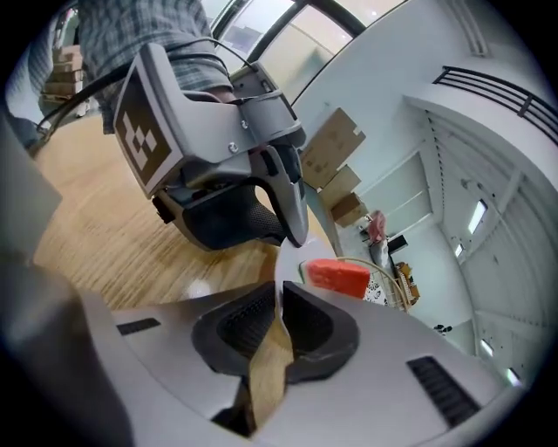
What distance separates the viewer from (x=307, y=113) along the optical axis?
1694 mm

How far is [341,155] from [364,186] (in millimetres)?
1204

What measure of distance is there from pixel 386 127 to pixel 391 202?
7.509 feet

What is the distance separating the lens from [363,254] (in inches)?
114.69

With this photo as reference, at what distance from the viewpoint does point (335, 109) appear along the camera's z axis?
62.13 inches

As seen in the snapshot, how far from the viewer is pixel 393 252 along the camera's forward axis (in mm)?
3971

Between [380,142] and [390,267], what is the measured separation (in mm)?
4316

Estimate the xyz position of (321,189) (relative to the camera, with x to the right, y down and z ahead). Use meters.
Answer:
(0.868, -0.602, 2.609)

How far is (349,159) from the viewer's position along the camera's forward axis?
218.6cm

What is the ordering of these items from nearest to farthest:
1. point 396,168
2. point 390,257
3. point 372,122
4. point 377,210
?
point 372,122
point 396,168
point 377,210
point 390,257

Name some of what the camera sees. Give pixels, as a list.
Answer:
- watermelon (339, 276)
- plate (292, 256)

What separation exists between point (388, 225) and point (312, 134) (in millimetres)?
4154

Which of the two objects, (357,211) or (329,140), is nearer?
(329,140)

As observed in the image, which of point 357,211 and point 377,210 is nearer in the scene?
point 357,211

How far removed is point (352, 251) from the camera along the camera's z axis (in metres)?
2.574

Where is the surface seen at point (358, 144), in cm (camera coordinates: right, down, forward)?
(125.5, -117.5, 173.3)

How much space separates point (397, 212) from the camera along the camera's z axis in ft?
11.147

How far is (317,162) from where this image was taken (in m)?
2.003
